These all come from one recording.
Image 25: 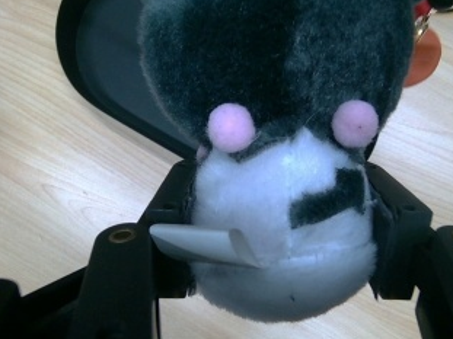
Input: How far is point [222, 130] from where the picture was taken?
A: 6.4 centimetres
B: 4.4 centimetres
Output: A
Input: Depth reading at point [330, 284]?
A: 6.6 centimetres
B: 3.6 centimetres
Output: A
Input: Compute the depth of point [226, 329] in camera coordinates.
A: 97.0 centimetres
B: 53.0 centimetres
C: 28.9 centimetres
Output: C
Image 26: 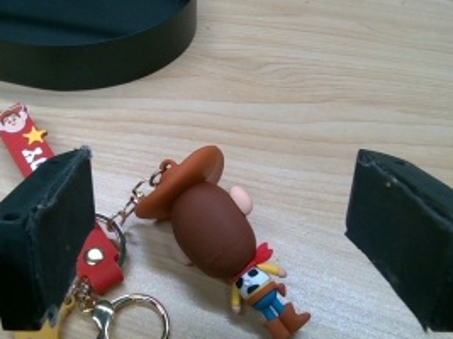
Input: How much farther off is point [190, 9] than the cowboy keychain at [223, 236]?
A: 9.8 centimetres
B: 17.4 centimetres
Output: A
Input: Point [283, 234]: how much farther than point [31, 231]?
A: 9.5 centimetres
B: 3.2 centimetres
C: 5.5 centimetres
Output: A
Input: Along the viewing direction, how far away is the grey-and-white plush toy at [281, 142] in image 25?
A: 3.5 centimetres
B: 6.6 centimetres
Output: B
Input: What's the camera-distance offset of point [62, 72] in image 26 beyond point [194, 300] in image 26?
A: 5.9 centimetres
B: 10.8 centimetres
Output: A
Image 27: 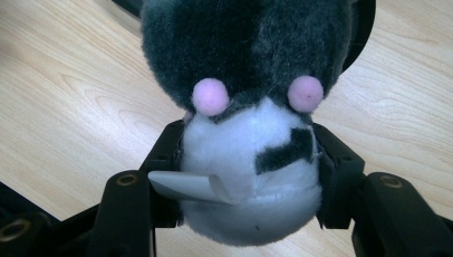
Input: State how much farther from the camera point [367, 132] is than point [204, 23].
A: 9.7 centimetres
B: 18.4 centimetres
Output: B
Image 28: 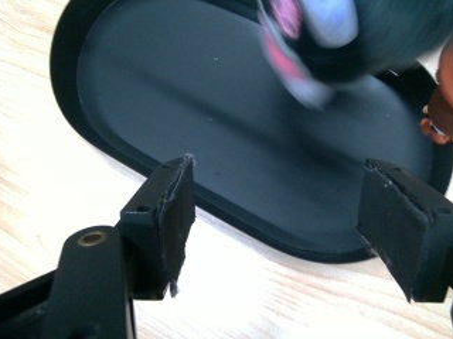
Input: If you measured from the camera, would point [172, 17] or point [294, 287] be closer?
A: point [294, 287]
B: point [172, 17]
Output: A
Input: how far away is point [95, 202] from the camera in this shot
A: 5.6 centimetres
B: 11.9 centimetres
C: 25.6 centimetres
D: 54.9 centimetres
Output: C
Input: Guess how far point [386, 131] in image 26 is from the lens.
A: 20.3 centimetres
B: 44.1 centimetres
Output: A
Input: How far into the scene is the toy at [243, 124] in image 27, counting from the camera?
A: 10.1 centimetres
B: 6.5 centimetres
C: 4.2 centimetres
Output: B
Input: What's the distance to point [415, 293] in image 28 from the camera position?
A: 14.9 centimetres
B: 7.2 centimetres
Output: B
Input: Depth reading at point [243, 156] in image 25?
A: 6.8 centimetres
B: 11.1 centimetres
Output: A
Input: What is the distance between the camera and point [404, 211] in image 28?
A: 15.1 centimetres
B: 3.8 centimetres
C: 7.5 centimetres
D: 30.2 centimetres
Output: C
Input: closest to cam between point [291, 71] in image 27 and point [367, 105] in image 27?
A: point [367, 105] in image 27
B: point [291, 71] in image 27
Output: B
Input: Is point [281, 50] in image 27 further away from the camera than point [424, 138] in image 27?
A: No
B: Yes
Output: A
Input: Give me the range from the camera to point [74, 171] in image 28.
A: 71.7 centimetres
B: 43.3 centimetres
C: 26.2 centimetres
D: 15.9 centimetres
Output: C
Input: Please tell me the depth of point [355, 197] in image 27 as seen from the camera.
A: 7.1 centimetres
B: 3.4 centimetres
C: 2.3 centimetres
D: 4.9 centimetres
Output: A
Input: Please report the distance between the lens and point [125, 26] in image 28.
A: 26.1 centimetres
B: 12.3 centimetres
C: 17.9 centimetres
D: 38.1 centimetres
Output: A
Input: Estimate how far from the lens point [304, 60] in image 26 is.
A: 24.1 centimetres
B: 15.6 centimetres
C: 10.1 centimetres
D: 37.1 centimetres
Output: A
